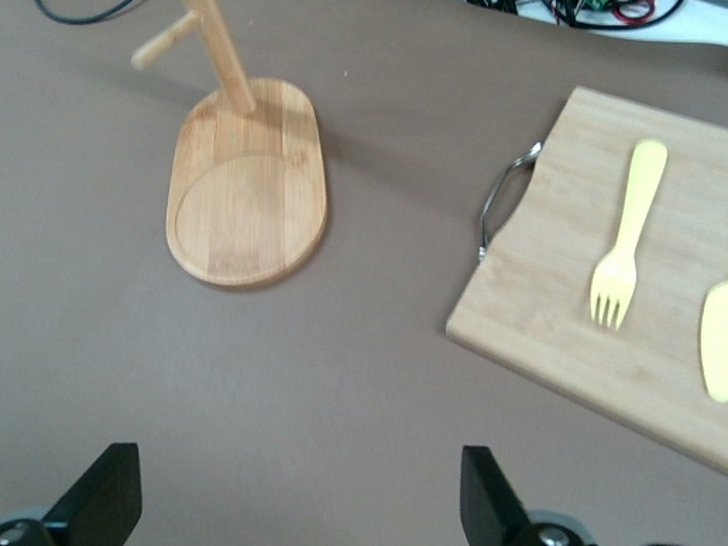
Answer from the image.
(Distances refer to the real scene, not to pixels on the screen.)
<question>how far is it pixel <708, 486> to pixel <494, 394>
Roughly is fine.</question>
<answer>~13 cm</answer>
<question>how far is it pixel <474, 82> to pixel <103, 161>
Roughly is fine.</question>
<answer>~35 cm</answer>
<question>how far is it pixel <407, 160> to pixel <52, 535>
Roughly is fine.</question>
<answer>~40 cm</answer>
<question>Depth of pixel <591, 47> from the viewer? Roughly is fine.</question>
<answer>~49 cm</answer>
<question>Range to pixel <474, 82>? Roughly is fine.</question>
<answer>~49 cm</answer>
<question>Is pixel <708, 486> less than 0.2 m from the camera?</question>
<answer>nope</answer>
